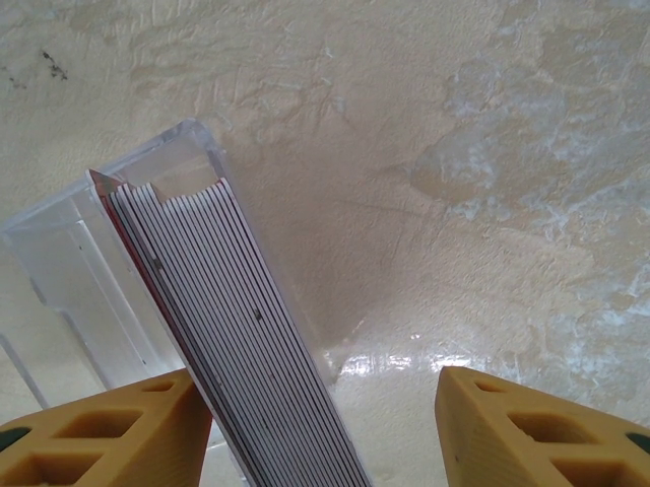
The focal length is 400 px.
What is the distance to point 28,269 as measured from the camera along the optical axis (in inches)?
6.44

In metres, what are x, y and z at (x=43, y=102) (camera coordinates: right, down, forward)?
(-0.102, -0.051, 0.145)

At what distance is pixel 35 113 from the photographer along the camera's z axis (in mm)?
147

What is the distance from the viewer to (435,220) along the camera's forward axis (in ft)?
0.458

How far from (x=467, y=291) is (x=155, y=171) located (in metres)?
0.122

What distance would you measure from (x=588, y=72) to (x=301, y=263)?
112 millimetres

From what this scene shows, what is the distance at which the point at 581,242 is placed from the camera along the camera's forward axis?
0.445 feet

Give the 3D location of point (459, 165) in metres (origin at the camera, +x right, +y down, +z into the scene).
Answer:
(0.046, -0.025, 0.134)

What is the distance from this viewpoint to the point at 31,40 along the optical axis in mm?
140

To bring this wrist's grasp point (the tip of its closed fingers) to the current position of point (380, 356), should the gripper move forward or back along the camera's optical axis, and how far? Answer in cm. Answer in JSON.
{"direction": "forward", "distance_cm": 6.2}

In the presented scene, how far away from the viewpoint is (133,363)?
169mm

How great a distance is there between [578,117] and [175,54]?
13.4cm

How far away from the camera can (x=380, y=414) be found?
0.162m

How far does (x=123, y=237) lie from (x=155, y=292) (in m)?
0.010

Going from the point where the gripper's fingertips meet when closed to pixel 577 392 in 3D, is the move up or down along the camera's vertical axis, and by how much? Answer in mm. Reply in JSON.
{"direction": "down", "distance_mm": 23}

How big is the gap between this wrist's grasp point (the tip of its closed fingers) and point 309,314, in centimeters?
6.1

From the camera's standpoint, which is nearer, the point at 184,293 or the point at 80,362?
the point at 184,293

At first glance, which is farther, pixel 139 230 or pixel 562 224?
pixel 562 224

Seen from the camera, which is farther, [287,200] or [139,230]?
[287,200]

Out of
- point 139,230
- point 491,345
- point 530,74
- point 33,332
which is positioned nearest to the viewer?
point 139,230

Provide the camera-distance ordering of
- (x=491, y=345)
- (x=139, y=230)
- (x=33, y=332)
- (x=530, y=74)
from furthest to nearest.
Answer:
(x=33, y=332)
(x=491, y=345)
(x=530, y=74)
(x=139, y=230)

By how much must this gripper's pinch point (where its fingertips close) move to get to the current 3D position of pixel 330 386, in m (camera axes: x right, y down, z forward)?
(0.003, 0.025, 0.068)

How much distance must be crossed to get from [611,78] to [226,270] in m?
0.131

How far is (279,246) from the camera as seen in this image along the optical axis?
149 mm

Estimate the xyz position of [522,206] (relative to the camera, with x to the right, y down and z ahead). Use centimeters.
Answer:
(6.8, -1.2, 13.5)

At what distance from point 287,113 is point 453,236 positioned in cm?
7.2

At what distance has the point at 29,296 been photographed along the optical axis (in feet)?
0.548
